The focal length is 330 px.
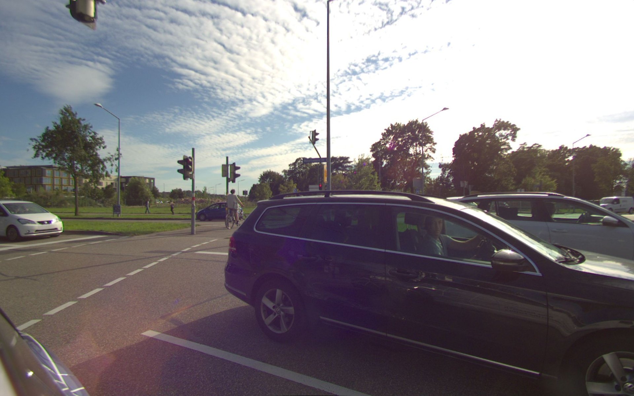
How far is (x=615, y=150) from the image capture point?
45.8 meters

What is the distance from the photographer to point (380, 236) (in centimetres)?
419

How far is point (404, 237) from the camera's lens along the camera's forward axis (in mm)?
3928

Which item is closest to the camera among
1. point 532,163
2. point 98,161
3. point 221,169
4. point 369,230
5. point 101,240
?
point 369,230

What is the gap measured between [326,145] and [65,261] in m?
9.50

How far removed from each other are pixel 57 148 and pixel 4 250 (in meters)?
25.8

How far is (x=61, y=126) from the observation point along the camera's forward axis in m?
31.8

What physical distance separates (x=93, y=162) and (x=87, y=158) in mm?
1483

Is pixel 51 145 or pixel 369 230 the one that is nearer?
pixel 369 230

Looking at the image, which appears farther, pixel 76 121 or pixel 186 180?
pixel 76 121

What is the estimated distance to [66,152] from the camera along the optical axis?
1253 inches

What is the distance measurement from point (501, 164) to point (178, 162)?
5535cm

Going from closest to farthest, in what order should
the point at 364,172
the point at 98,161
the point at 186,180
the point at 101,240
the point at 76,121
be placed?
the point at 101,240, the point at 186,180, the point at 76,121, the point at 98,161, the point at 364,172

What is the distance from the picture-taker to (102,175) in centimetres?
3474

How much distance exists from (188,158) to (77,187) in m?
27.7

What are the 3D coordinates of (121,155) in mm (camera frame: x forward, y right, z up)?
(34165, -19798, 4137)

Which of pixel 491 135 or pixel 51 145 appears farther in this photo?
pixel 491 135

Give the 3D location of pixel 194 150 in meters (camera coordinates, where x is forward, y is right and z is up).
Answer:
(13.63, -4.85, 1.87)

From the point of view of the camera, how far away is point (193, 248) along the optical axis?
9954mm

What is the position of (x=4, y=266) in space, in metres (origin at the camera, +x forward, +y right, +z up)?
(7.63, -7.12, -1.58)

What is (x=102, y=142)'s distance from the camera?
112 ft

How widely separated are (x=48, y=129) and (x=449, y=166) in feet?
204

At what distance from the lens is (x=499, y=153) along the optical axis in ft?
181
